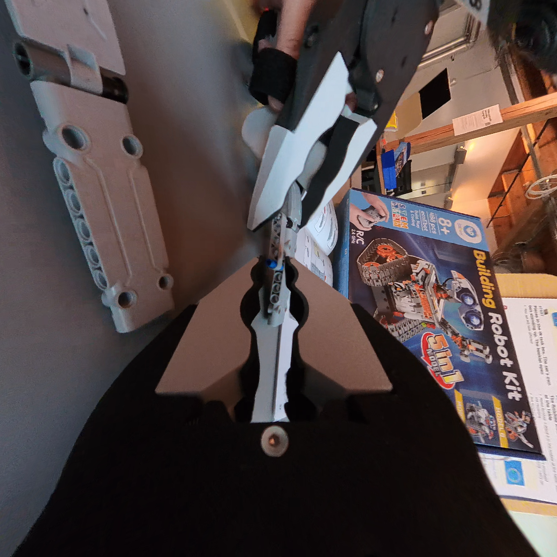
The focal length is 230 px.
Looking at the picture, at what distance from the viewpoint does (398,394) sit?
0.063 m

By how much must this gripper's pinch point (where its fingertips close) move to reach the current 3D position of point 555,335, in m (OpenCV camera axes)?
(0.427, 0.100, 0.206)

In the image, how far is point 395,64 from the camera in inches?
5.39

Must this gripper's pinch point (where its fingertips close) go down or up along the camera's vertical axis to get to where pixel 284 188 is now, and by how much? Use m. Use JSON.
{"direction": "up", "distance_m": 0.043}

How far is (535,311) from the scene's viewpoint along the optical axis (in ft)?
1.218

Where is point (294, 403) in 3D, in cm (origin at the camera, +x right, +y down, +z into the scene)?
(1.3, 10.6, 19.8)

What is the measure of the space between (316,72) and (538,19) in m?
0.086

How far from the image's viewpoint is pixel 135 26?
3.92 inches

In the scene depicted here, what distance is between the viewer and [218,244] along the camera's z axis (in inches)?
5.38

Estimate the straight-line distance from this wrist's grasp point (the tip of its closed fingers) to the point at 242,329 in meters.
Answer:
0.078

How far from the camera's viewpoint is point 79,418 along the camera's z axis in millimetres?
74

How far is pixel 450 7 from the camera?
4.737m

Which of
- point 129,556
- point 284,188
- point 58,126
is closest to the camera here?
point 129,556

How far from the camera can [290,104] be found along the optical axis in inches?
4.86

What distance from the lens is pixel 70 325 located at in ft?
0.242

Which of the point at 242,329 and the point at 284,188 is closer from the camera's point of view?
the point at 242,329

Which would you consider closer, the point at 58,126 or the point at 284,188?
the point at 58,126

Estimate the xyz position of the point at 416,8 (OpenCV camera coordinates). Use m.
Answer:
(0.072, -0.140, 0.121)

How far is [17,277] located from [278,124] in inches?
5.02

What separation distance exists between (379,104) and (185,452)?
20.7 cm

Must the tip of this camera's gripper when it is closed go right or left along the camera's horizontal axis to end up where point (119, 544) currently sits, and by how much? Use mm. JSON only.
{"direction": "left", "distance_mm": 24}

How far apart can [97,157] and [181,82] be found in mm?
83

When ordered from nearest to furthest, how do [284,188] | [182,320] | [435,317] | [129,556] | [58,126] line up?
1. [129,556]
2. [58,126]
3. [182,320]
4. [284,188]
5. [435,317]

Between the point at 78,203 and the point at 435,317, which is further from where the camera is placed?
the point at 435,317

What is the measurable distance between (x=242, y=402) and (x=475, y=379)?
27.9cm

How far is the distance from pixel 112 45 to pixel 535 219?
624.8cm

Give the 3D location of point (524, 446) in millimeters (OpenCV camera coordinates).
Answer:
(261, 178, 248)
